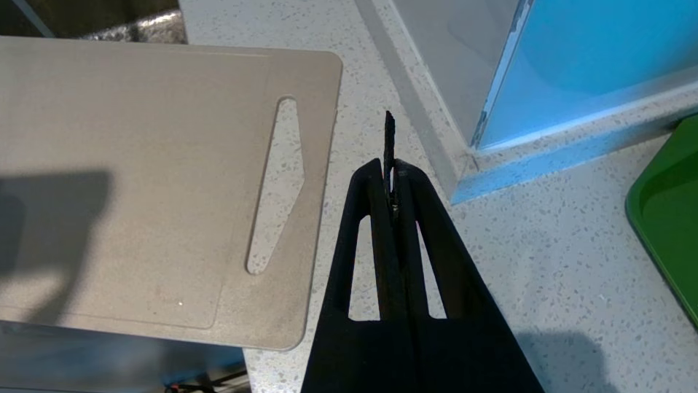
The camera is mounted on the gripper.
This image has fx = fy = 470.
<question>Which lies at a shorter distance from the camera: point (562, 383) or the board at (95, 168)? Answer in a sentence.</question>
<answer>Of the two, point (562, 383) and the board at (95, 168), the one nearest the camera is point (562, 383).</answer>
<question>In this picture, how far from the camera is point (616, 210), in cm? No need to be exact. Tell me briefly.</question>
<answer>Point (616, 210) is at a depth of 35 cm.</answer>
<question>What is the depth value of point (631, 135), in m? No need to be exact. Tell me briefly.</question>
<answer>The distance from the camera to point (631, 135) is 0.35 m.</answer>
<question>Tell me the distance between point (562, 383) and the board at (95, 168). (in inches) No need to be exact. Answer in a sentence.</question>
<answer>Taking depth into account, point (562, 383) and the board at (95, 168) are 15 in apart.</answer>
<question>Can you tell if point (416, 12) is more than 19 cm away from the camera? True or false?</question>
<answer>true</answer>
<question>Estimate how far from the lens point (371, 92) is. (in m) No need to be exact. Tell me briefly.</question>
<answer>Point (371, 92) lies at roughly 0.40 m from the camera.</answer>
